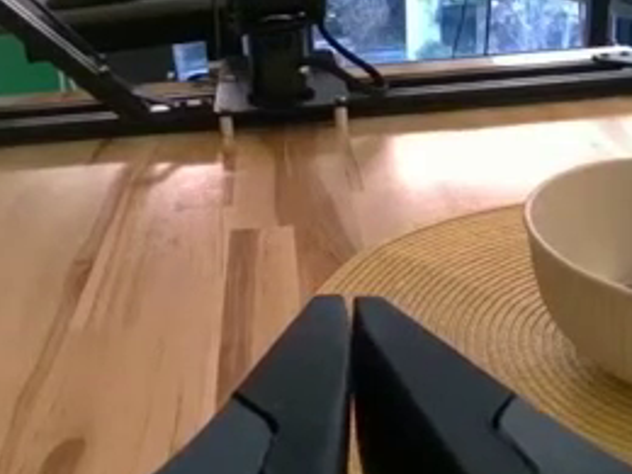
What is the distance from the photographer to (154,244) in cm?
53.0

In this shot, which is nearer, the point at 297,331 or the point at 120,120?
the point at 297,331

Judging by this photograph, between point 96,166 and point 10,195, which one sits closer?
point 10,195

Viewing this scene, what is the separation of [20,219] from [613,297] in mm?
431

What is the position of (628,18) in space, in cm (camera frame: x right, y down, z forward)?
(110.8, -78.1, 281.5)

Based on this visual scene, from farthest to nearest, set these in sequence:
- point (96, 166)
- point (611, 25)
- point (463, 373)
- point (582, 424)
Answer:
point (611, 25)
point (96, 166)
point (582, 424)
point (463, 373)

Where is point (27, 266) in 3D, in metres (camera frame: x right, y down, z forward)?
(-0.190, 0.019, 0.511)

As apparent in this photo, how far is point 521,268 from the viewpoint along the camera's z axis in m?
0.47

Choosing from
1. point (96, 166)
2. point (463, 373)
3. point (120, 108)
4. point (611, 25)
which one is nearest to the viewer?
point (463, 373)

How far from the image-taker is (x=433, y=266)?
1.570ft

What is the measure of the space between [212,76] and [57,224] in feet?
1.13

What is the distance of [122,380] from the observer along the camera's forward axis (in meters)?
0.40

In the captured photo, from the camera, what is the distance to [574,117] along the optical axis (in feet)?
2.32

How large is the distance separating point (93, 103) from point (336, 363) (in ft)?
2.44

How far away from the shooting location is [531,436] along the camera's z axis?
0.225 ft

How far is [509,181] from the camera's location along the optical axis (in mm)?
588

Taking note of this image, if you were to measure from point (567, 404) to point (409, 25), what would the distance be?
112.38 inches

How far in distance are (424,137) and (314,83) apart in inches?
5.13

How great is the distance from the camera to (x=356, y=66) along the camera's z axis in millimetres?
784

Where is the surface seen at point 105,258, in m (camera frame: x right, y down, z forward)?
(-0.139, 0.014, 0.516)

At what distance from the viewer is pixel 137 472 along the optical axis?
336 mm

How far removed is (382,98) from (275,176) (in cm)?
16.9

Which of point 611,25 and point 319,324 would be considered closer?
point 319,324
